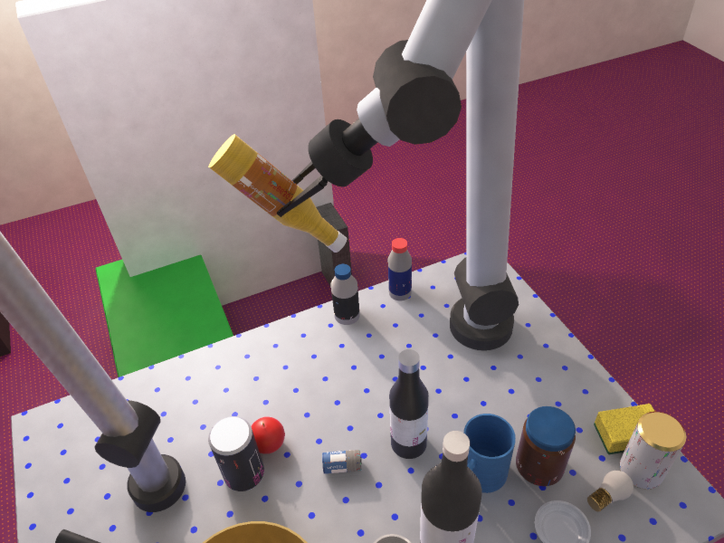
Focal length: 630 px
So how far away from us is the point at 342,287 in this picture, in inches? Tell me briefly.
About 47 inches from the camera.
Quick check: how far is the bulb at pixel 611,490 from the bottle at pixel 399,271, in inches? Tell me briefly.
It comes to 21 inches.
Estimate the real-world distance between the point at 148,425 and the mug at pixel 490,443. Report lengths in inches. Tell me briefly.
About 21 inches.
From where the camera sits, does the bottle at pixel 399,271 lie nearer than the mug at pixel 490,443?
Nope.
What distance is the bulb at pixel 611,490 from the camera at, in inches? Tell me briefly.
37 inches from the camera.
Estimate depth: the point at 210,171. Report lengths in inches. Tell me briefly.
Roughly 85 inches.
